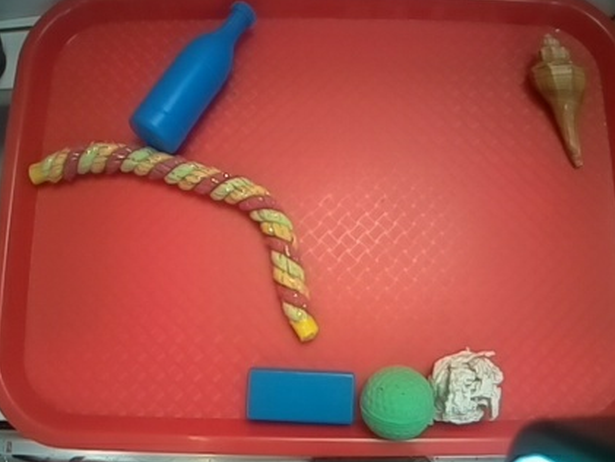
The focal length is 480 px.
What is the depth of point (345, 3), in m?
0.340
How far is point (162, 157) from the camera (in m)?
0.318
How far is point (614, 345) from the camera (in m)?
0.326
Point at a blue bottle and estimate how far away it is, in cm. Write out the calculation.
Location: (189, 78)
Edges: (175, 59), (220, 91)
Size in pixels = √((220 - 175)² + (91 - 59)²) = 55 px
True size ≈ 3.5 cm
Depth = focal length × true size / size in pixels = 480 × 3.5 / 55 = 30.5 cm
